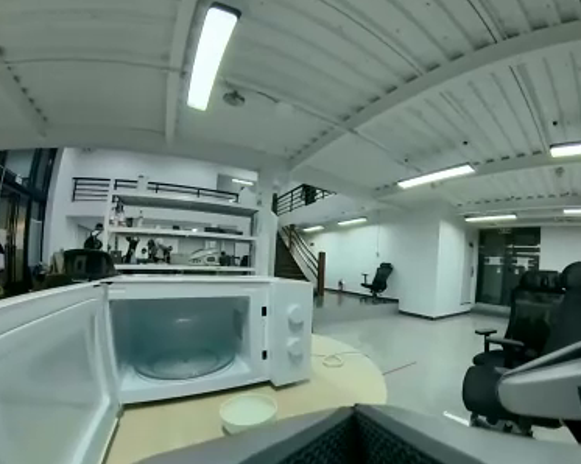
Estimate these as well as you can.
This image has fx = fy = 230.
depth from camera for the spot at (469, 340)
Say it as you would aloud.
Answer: two hundred seventy-six centimetres
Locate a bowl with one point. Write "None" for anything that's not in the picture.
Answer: (246, 411)
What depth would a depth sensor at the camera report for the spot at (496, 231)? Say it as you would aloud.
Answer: four hundred fifty-one centimetres
